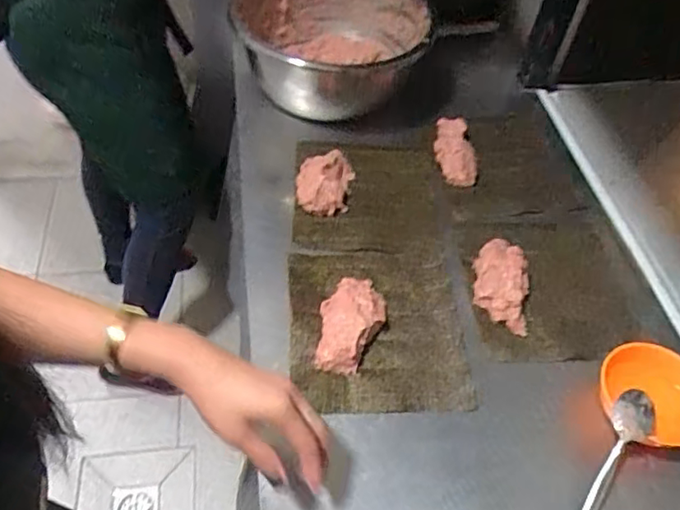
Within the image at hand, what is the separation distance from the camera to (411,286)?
0.69m

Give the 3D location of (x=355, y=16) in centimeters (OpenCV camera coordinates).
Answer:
(2.6, -39.6, 97.1)

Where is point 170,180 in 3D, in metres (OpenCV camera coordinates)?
(-0.424, -0.186, 1.463)

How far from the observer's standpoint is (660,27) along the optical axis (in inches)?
33.10

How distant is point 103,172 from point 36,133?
0.28 meters

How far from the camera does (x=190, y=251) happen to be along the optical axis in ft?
5.32

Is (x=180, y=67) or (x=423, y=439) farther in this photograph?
(x=180, y=67)

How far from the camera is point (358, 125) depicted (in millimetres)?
851

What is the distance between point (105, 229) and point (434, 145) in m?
1.05

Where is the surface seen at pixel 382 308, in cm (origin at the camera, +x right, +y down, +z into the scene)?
(4.8, 6.0, 65.1)

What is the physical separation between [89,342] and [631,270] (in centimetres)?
62.8

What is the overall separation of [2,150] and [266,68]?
1.17 m

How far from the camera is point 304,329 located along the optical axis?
2.069 ft

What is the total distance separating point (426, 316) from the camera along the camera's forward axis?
662 mm

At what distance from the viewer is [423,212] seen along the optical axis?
0.78m

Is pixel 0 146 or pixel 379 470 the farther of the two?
pixel 0 146

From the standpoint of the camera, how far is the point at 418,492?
53.6 centimetres

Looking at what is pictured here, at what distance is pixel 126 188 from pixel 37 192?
0.43 m

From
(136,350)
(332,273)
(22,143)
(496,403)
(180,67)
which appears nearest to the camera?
(136,350)

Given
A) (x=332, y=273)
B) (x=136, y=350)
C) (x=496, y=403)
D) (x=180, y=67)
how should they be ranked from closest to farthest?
(x=136, y=350), (x=496, y=403), (x=332, y=273), (x=180, y=67)

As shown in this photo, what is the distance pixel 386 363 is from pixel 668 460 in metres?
0.29

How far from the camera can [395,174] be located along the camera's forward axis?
838 millimetres

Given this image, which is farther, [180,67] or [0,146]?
[0,146]
